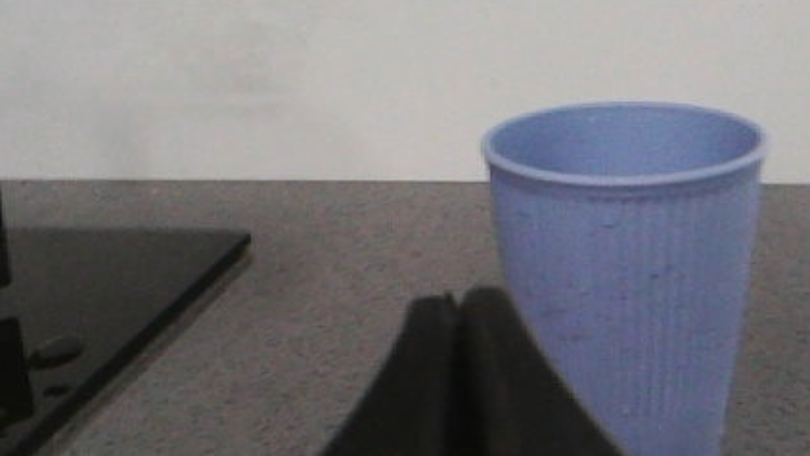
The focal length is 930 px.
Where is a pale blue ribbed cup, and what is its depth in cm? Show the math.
Position in the image: (627, 198)
Opposite edges: (506, 282), (742, 311)
Size in pixels = sqrt((742 - 506)**2 + (311 - 282)**2) = 238 px
Physical size ~ 6.6 cm
Depth = focal length * physical size / size in pixels = 930 * 6.6 / 238 = 25.8 cm
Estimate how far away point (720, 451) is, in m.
0.30
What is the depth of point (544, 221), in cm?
25.0
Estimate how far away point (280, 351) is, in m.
0.39
